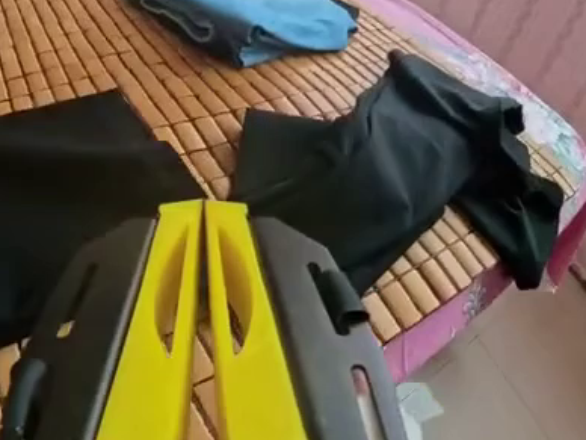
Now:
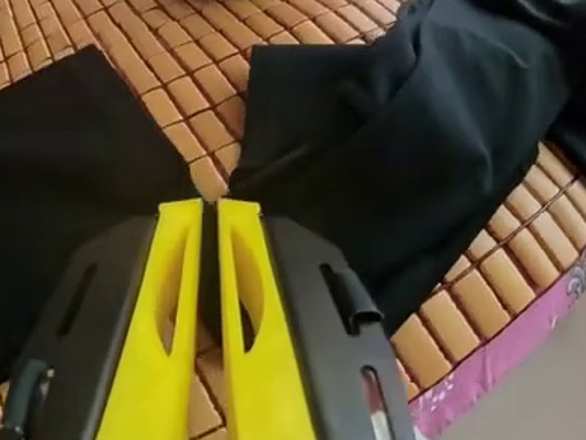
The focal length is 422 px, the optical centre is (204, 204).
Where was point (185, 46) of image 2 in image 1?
[187, 98]
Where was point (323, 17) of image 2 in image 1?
[295, 96]
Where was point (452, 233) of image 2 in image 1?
[380, 252]
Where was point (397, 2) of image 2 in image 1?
[352, 94]
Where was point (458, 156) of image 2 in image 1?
[391, 201]
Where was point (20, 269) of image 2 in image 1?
[48, 245]
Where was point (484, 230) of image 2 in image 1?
[402, 256]
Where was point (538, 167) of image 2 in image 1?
[443, 220]
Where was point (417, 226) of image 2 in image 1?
[360, 243]
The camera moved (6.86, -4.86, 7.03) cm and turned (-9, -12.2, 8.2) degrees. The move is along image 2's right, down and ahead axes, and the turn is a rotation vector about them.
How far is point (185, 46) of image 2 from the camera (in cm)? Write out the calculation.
In image 1: (187, 98)
Lens distortion: small
Without the rotation = (187, 98) rotated by (9, 12.2, -8.2) degrees = (258, 20)
Shift in x = 258 - 185 = 73 px
Pixels from centre = 258 - 204 = 54 px
Depth = (focal length * move right - pixels from centre * move ahead) / shift = (422 * 6.86 - 54 * 7.03) / 73 = (2894.92 - 379.62) / 73 = 2515.3 / 73 = 34.5 cm
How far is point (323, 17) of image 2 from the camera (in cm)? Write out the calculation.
In image 1: (295, 96)
Lens distortion: too large to triangulate
Estimated depth ≈ 33.3 cm
